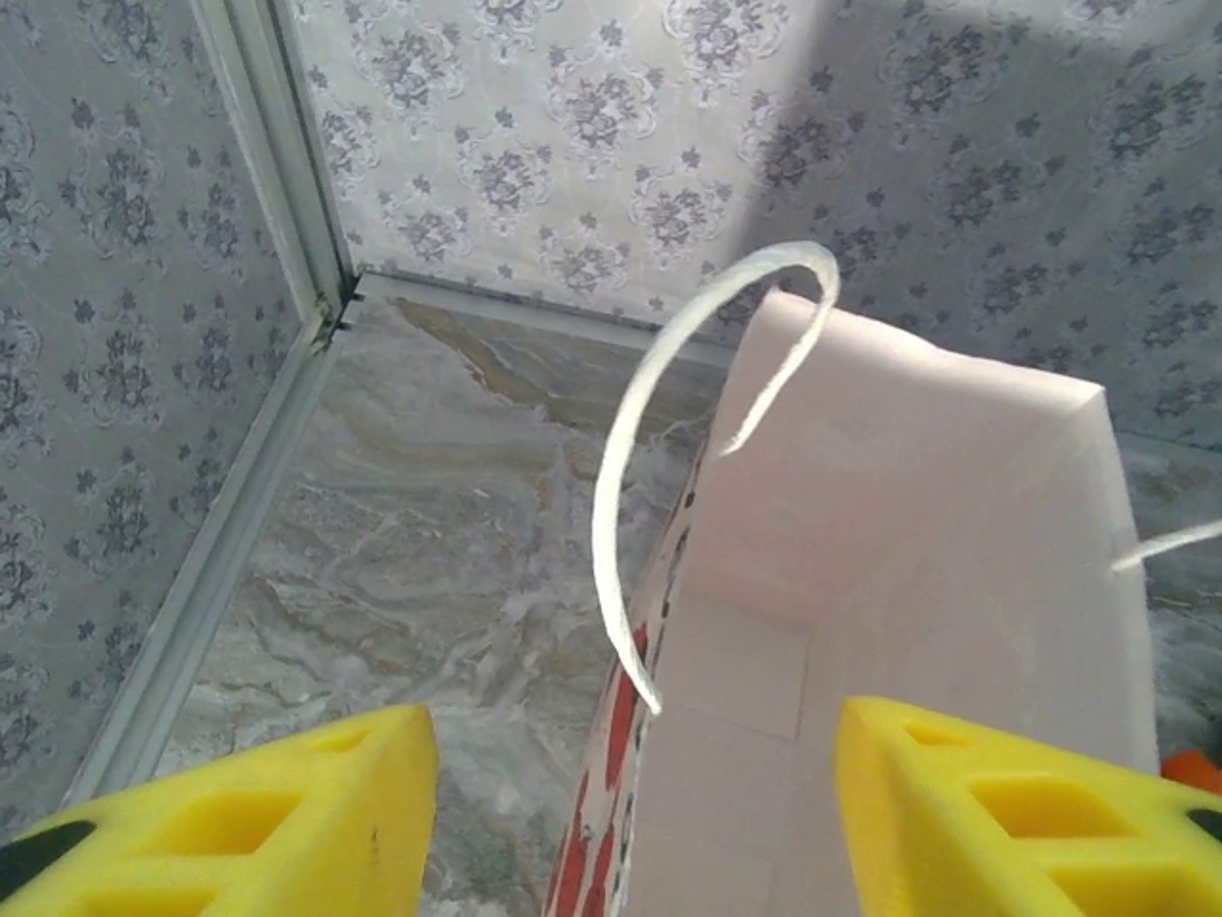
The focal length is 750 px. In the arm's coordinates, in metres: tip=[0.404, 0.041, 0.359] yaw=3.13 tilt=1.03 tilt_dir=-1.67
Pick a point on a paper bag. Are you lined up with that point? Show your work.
Paper bag: pixel (909, 539)
Where the gripper would land if lowered vertically: (540, 894)
Gap right in the image ≈ 0.156 m
Gap up in the image ≈ 0.136 m
Image right, in the arm's axes = (cos(yaw), sin(yaw)) = (cos(3.13), sin(3.13)) = (-1.000, 0.012)
Image up, in the arm's axes = (-sin(yaw), cos(yaw)) = (-0.012, -1.000)
Move = gap right × image right + gap up × image up = 0.156 × (-1.000, 0.012) + 0.136 × (-0.012, -1.000) = (-0.158, -0.134) m
New position = tip + move = (0.404, 0.041) + (-0.158, -0.134) = (0.246, -0.093) m
Distance to move = √((-0.158)² + (-0.134)²) = 0.207 m
Lined up (within 0.02 m)? 0.207 ≥ 0.02, so no
